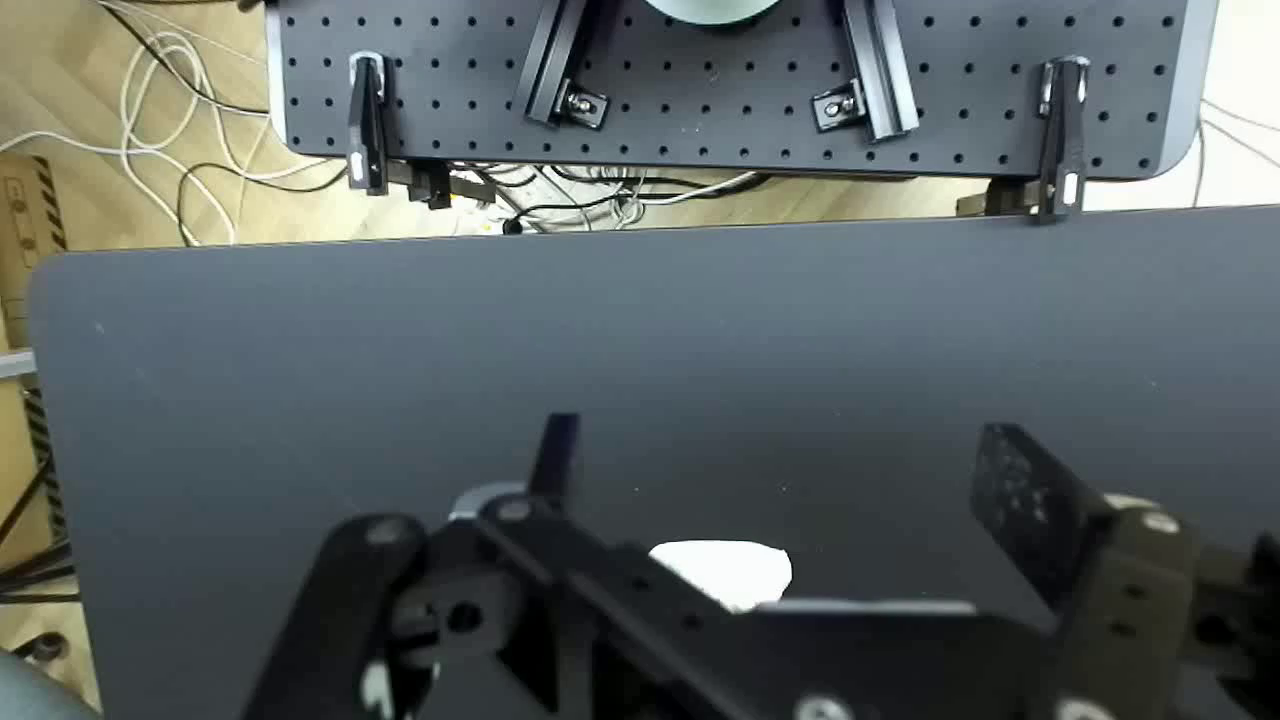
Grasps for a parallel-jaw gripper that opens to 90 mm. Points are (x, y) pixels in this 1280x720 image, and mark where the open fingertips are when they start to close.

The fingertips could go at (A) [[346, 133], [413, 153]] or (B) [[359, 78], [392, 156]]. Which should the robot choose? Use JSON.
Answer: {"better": "A", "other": "too_narrow"}

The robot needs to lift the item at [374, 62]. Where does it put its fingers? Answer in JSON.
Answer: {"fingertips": [[340, 119], [413, 129]]}

